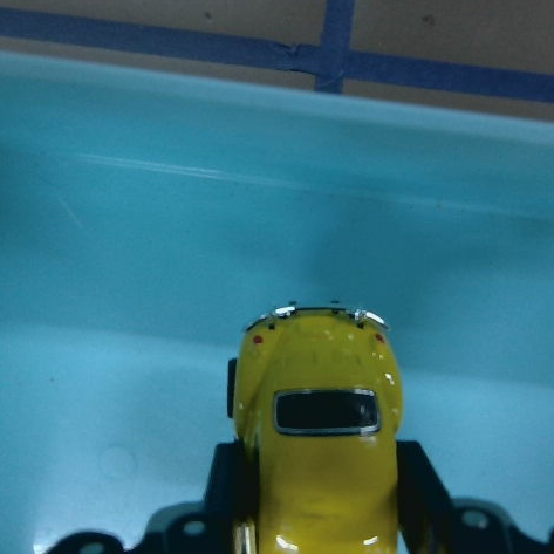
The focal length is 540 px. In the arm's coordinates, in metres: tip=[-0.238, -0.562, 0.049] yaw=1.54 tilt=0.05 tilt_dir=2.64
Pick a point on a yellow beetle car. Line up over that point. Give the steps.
Yellow beetle car: pixel (321, 430)
Where the gripper would land: (316, 473)
Error right in the image: about -0.001 m
Error up in the image: about 0.021 m
Image right, in the arm's axes = (cos(yaw), sin(yaw)) = (cos(1.54), sin(1.54)) = (0.031, 1.000)
Image up, in the arm's axes = (-sin(yaw), cos(yaw)) = (-1.000, 0.031)
Move = error right * image right + error up * image up = -0.001 * (0.031, 1.000) + 0.021 * (-1.000, 0.031) = (-0.021, 0.000) m
Goal = tip + move = (-0.238, -0.562) + (-0.021, 0.000) = (-0.259, -0.562) m
Distance to move = sqrt((-0.021)^2 + 0.000^2) = 0.021 m
Already lined up (within 0.02 m)? 0.021 >= 0.02, so no
